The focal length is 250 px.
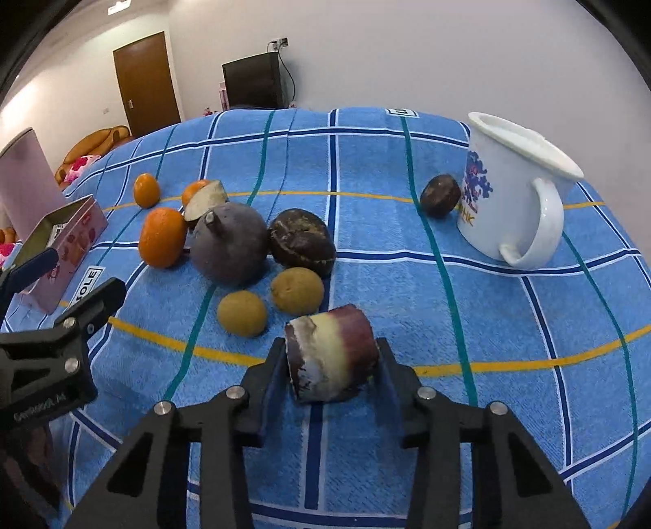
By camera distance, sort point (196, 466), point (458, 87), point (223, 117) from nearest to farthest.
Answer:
point (196, 466), point (223, 117), point (458, 87)

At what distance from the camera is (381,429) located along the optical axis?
98 mm

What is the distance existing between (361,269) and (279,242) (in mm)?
57

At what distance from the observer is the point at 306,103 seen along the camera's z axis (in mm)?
1354

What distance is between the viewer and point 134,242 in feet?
0.625

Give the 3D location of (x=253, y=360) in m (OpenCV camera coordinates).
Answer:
(-0.040, 0.043, 0.125)

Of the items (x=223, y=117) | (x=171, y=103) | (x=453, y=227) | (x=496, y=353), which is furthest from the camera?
(x=171, y=103)

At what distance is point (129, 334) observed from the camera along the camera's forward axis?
0.128 metres

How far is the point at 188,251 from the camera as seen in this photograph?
179 mm

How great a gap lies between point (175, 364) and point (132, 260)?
122 mm

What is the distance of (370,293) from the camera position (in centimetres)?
14.9

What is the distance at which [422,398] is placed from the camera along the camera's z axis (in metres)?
0.071

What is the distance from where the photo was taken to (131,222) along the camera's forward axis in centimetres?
21.7

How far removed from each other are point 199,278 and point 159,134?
28.8 centimetres

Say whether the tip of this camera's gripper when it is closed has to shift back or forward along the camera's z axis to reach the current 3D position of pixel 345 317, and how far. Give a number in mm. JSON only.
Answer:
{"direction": "back", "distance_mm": 24}

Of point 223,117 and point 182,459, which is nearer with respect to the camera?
point 182,459

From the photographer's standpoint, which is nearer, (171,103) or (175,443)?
(175,443)

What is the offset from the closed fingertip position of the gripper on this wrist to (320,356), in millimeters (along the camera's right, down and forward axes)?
(-4, -7, -34)

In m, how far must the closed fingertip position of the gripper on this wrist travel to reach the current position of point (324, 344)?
0.034

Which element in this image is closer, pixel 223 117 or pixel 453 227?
pixel 453 227

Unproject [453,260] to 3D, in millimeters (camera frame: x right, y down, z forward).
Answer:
(91, -15, 165)

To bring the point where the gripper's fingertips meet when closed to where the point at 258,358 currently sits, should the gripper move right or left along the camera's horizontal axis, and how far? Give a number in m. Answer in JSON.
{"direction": "left", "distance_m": 0.038}

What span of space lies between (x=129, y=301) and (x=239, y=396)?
14.1 cm

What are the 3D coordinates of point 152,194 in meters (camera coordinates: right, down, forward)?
(-0.207, -0.101, 0.228)

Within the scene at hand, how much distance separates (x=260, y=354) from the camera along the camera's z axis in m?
0.127

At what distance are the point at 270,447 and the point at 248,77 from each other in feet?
6.851

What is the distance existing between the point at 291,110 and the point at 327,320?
27.3 centimetres
